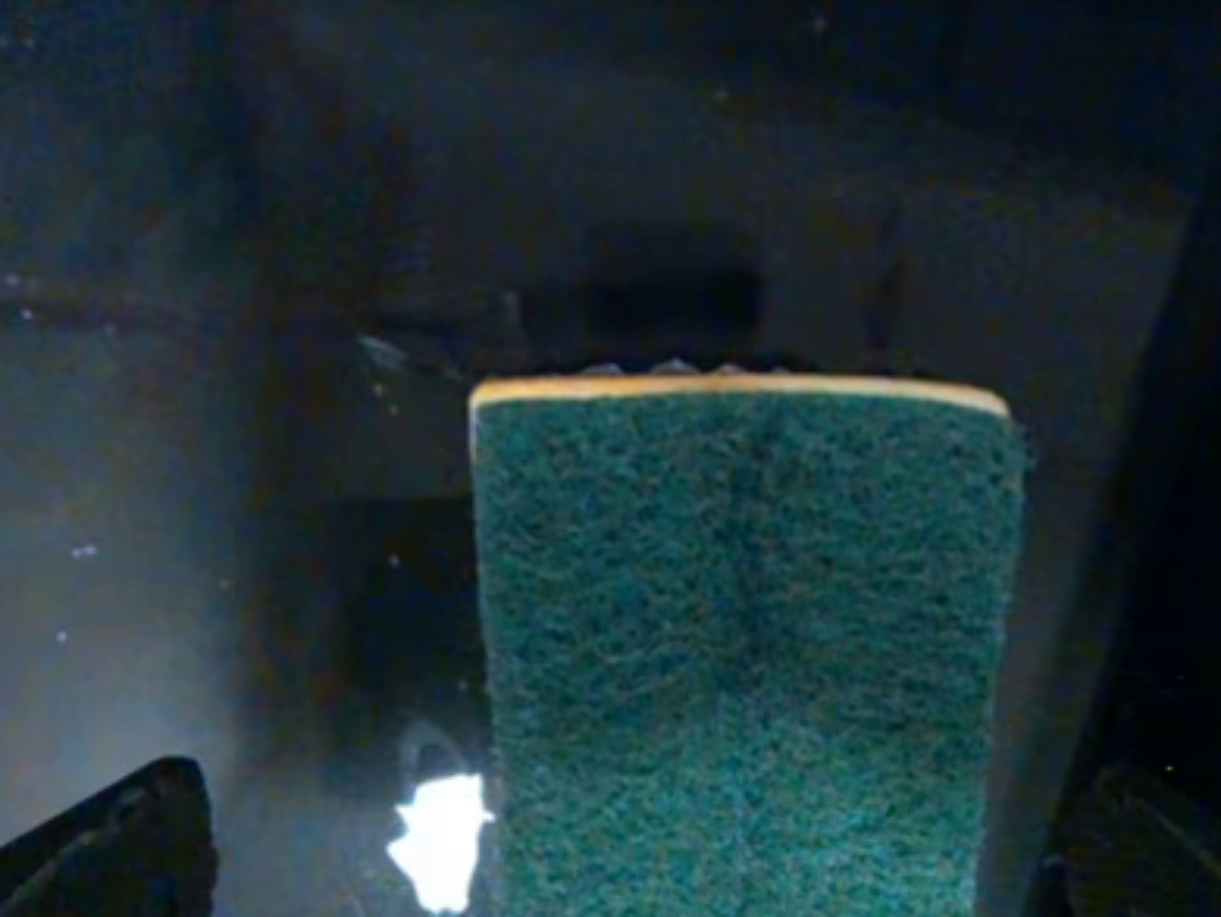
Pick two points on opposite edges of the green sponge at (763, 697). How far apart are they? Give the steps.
Actual size ~ 5.0 cm
Edge pixels: (489, 697), (994, 697)
Apparent size = 994 - 489 = 505 px
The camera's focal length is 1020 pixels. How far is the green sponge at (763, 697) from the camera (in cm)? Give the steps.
Depth = focal length * actual size / apparent size = 1020 * 5.0 / 505 = 10.1 cm
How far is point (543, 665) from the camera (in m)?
0.10
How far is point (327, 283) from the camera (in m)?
0.12
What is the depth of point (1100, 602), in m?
0.13
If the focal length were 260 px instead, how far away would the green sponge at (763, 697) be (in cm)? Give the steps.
Depth = focal length * actual size / apparent size = 260 * 5.0 / 505 = 2.6 cm
